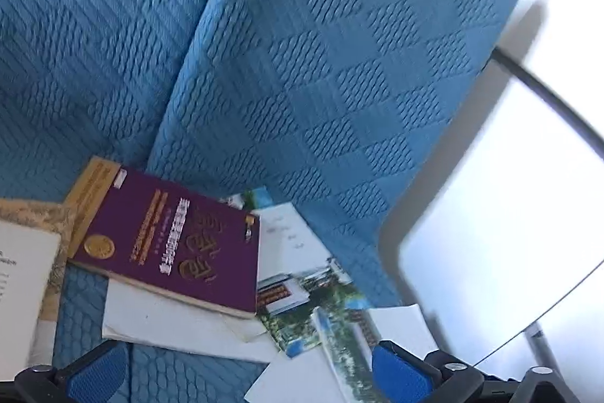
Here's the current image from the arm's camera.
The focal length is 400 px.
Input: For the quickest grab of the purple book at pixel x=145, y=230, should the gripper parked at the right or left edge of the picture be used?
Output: left
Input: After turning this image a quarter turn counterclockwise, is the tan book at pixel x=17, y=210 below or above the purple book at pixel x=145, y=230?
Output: below
